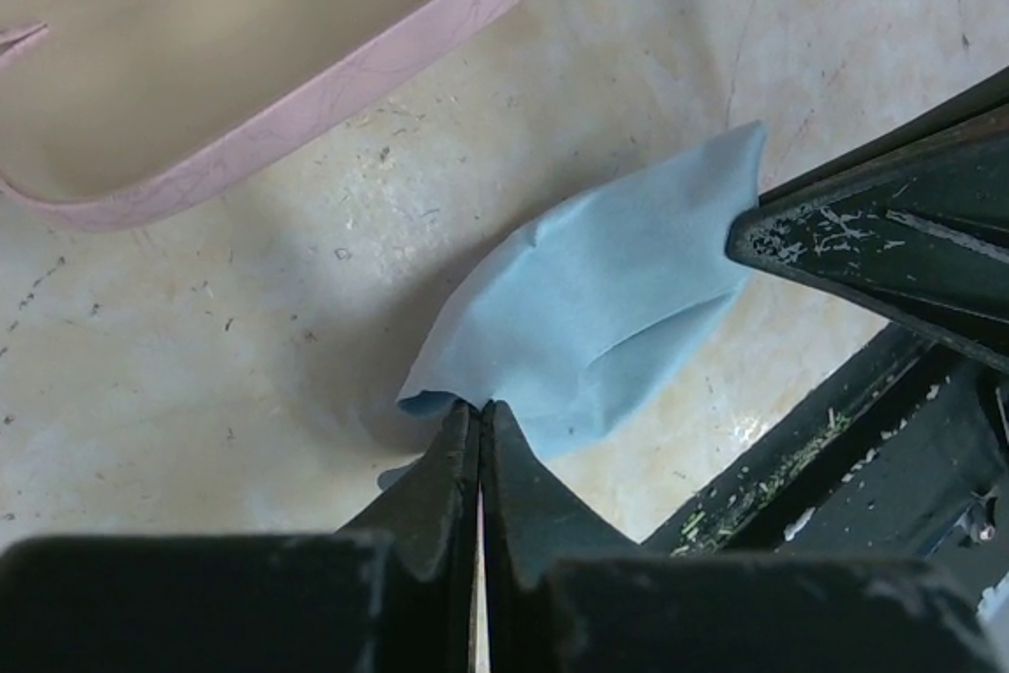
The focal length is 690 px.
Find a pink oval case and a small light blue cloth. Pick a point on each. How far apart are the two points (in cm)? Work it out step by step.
Pink oval case: pixel (194, 39), depth ≈ 15.2 cm
Small light blue cloth: pixel (578, 319), depth ≈ 18.5 cm
Gap across the image ≈ 11.0 cm
Depth gap = 18.5 − 15.2 = 3.3 cm
Total distance = √(gap across the image² + depth gap²) = √(11.0² + 3.3²) = 11.5 cm
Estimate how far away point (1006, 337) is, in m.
0.152
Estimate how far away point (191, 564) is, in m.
0.034
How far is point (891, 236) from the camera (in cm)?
15.6
